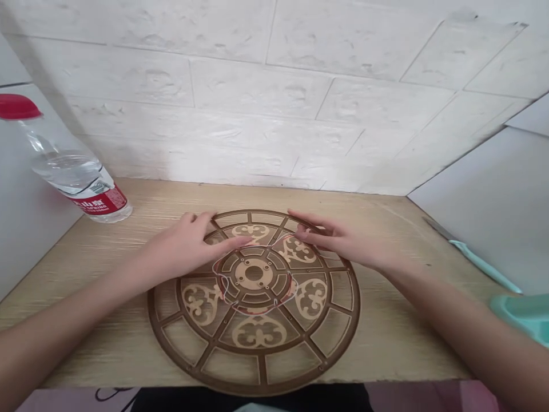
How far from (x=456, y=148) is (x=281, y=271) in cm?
47.5

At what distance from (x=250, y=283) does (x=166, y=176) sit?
35.5cm

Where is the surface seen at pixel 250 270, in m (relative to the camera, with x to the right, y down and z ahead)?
(-0.033, 0.115, 0.240)

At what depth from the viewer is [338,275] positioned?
11.58 inches

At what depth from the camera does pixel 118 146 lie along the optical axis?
0.312m

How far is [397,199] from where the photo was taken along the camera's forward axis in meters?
0.519

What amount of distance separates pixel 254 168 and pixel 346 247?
10.84 inches

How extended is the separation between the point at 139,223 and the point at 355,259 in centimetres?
33.7

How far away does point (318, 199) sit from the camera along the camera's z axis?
0.445 metres

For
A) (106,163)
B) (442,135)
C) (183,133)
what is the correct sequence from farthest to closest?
1. (442,135)
2. (106,163)
3. (183,133)

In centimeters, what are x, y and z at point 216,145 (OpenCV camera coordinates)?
(-11.3, -15.5, 33.7)

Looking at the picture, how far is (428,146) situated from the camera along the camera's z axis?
1.340 ft

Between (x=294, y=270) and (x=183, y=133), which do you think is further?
(x=183, y=133)

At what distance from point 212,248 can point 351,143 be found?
14.28 inches

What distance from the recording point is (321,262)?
0.261 m

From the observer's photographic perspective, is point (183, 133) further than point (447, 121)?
No

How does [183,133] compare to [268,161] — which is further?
[268,161]

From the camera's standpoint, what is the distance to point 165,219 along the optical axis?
0.989 feet

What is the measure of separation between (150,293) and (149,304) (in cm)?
1.4

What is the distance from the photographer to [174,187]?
0.387 m

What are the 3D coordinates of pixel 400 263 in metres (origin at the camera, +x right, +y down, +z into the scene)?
(0.137, 0.084, 0.221)

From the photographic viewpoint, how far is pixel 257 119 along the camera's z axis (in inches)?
12.10

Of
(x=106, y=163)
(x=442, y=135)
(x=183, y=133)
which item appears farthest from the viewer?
(x=442, y=135)
